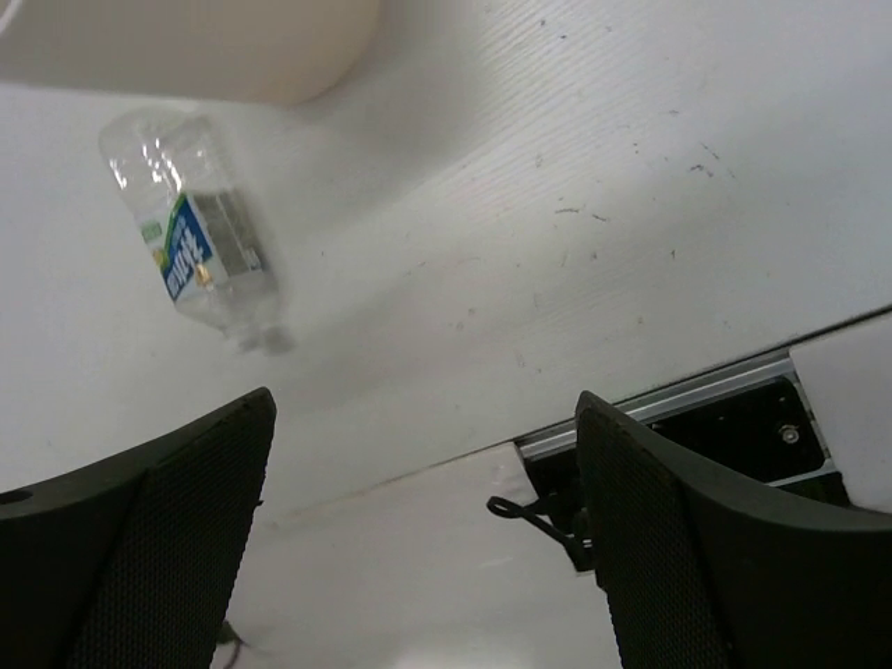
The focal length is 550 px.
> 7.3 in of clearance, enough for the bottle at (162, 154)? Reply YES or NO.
YES
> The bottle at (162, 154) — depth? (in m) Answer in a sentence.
The bottle at (162, 154) appears at a camera distance of 0.456 m.
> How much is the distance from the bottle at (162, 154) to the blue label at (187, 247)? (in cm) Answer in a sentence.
From the bottle at (162, 154) to the blue label at (187, 247) it is 10.8 cm.
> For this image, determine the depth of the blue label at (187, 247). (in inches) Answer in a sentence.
Relative to the camera, the blue label at (187, 247) sits at a depth of 16.1 in.
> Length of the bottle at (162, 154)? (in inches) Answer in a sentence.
The estimated length of the bottle at (162, 154) is 8.6 in.
